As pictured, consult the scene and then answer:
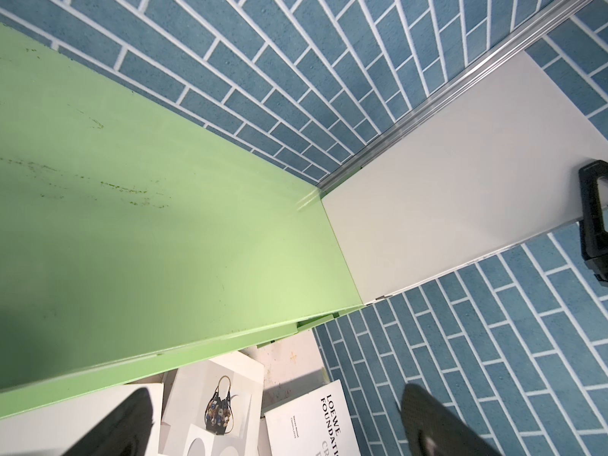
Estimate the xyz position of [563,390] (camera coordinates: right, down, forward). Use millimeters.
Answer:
(480, 284, 514)

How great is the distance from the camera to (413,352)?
0.652 m

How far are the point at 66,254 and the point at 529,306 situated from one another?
2.394ft

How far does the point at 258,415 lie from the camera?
41.5 cm

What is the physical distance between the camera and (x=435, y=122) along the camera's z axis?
35.4 centimetres

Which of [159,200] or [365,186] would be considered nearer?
[159,200]

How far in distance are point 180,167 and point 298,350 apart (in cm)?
55.7

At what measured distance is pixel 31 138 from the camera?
0.130 m

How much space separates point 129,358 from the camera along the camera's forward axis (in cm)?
11.6

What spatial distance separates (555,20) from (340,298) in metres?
0.667

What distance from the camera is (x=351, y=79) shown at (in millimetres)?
531

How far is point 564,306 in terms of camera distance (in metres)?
0.531

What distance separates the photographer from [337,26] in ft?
1.411

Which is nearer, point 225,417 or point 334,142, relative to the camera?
point 225,417

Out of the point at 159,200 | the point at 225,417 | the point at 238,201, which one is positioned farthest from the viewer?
the point at 225,417

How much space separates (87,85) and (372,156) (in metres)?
0.652

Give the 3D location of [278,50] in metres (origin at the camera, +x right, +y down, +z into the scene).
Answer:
(-0.044, -0.258, 0.420)

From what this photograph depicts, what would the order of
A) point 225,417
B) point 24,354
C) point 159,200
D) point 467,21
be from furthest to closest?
point 467,21
point 225,417
point 159,200
point 24,354

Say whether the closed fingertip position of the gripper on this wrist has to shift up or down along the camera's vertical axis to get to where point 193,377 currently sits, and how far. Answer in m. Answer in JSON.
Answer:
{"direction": "down", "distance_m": 0.153}

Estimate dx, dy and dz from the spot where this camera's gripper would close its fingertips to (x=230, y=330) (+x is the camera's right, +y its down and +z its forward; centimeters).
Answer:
(-4.2, 1.0, 8.4)

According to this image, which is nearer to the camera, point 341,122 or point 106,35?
point 106,35

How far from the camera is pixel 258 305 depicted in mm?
206

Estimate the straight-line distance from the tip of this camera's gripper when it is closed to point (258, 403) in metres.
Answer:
0.416

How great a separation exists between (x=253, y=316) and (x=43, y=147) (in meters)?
0.166

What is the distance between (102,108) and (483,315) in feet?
2.372

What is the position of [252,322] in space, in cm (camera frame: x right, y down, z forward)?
(-4.1, 7.0, 19.3)

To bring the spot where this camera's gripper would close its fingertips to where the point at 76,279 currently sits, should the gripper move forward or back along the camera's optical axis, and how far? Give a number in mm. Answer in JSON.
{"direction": "forward", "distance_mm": 26}
